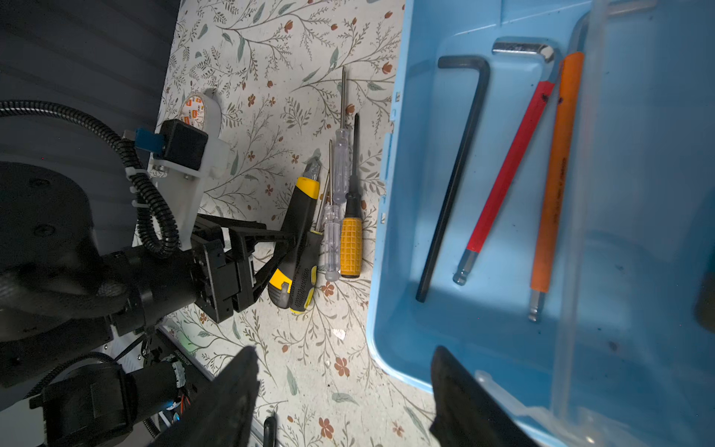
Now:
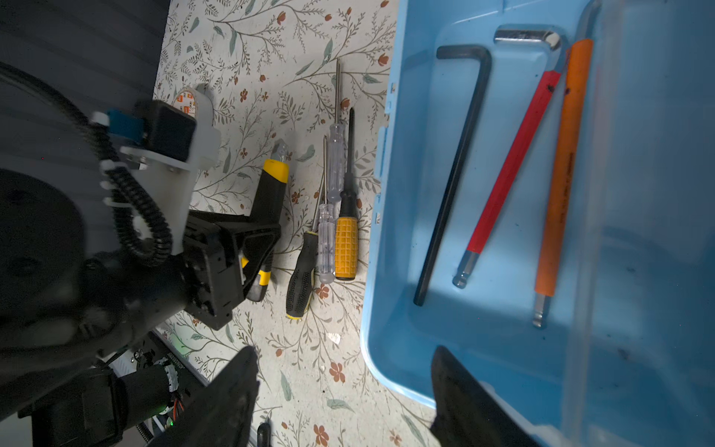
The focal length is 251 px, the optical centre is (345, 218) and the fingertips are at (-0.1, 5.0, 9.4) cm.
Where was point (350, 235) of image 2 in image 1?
[355, 235]
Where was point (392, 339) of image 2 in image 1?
[396, 333]
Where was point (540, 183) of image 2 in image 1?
[535, 186]
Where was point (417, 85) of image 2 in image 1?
[419, 93]
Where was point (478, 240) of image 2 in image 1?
[477, 239]
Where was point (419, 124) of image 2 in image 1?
[421, 130]
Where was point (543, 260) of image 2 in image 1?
[538, 258]
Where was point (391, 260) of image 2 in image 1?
[395, 259]
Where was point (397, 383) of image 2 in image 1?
[401, 373]
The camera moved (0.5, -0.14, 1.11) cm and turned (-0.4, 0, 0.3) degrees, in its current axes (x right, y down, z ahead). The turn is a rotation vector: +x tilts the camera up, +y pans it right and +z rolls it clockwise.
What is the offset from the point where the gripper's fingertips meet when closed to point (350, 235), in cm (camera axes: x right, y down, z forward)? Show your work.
Match in image 1: (355, 235)
Lens distortion: small
With the camera's turn undone = (355, 235) rotated by (0.4, 0, -0.3) degrees = (355, 233)
Parallax in x = 355 - 350 = 5 px, too small to triangulate
Depth by eye ≈ 23.3 cm
Right of the camera = (x - centre x) · depth / focal length = (350 - 345) · 23.3 / 251 = 0.5 cm
Down from the camera = (y - centre y) · depth / focal length = (235 - 218) · 23.3 / 251 = 1.6 cm
From the fingertips = (right, down, depth) - fingertips = (0.5, 1.6, 23.3) - (-0.1, 5.0, 9.4) = (0.6, -3.4, 13.9) cm
Is that point where the fingertips would close? no
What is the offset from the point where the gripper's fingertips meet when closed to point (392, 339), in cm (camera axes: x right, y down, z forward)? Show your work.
Match in image 1: (396, 333)
Lens distortion: small
With the camera's turn undone = (396, 333) rotated by (0.4, 0, -0.3) degrees = (396, 331)
Parallax in y = 331 - 339 = -8 px, too small to triangulate
Depth by eye ≈ 18.0 cm
Right of the camera ≈ 3.4 cm
Down from the camera ≈ 8.2 cm
From the fingertips = (right, down, depth) - fingertips = (3.4, 8.2, 18.0) - (-0.1, 5.0, 9.4) = (3.5, 3.2, 8.6) cm
Is that point where the fingertips would close? no
